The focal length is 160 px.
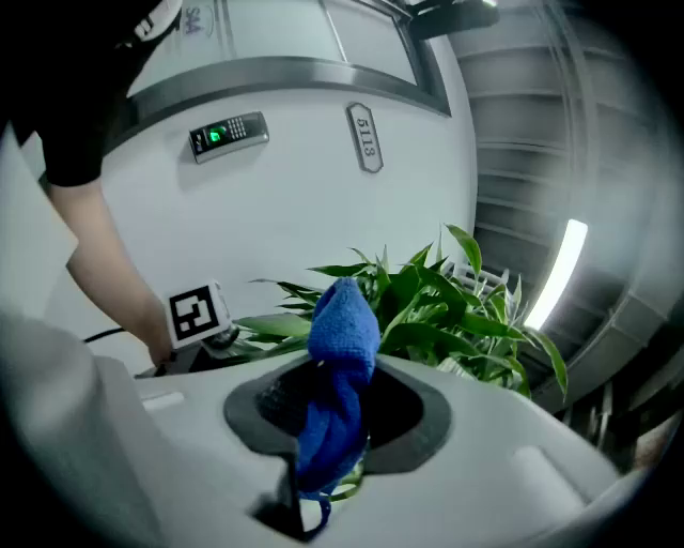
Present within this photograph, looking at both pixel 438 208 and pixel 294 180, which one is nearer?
pixel 294 180

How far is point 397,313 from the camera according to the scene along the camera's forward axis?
274 mm

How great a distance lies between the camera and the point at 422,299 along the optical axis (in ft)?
0.855

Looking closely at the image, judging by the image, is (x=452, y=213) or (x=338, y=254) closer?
(x=338, y=254)

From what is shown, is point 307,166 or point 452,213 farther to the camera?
point 452,213

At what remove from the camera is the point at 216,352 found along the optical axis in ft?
0.467

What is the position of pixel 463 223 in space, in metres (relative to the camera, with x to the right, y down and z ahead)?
(1.080, -0.466, 1.226)

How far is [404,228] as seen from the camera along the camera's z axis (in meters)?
0.743

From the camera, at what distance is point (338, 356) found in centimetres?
7.4

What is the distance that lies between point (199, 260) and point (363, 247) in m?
0.545

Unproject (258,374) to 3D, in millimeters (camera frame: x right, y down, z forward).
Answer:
(-40, 46, 64)

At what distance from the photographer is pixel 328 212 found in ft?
1.634

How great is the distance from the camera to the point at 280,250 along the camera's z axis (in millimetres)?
451

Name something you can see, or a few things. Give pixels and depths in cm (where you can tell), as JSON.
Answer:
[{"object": "keypad", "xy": [228, 133]}, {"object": "small number plate", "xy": [363, 136], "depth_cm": 46.6}]

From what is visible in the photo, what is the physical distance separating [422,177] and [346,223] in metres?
0.534

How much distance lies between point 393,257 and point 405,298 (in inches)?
21.11

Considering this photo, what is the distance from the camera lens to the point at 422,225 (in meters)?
0.828

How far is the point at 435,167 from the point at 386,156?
431 millimetres
